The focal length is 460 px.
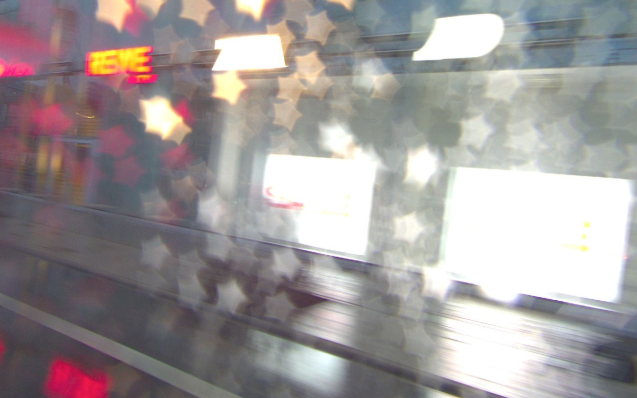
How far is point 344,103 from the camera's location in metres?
7.39

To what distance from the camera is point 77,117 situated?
15.4 metres

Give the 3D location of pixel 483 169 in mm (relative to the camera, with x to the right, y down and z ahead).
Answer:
(3447, -586, 10002)

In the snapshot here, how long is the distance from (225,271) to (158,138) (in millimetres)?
8451

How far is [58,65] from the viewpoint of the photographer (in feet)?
52.3

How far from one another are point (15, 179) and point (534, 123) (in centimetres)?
1750

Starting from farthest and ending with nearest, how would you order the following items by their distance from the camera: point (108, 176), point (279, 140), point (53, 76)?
1. point (53, 76)
2. point (108, 176)
3. point (279, 140)

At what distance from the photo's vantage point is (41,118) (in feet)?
53.6

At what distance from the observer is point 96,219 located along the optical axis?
13.4 m

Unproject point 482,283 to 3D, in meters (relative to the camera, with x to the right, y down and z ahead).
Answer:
(3.36, 1.69, 9.81)

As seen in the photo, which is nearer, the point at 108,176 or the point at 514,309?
the point at 514,309

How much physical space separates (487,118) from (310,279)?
582cm

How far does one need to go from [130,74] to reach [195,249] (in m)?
6.75

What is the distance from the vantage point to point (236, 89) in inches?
487

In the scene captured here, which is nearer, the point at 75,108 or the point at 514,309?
the point at 514,309

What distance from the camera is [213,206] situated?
483 inches

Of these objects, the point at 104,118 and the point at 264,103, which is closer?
the point at 264,103

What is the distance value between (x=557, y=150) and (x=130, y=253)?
8616 millimetres

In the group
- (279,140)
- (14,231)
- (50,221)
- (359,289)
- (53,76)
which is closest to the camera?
(279,140)

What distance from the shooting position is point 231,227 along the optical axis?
1330cm

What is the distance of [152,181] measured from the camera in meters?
13.4

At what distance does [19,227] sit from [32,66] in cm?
956

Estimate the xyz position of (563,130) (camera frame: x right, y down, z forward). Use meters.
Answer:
(4.75, -1.29, 9.39)
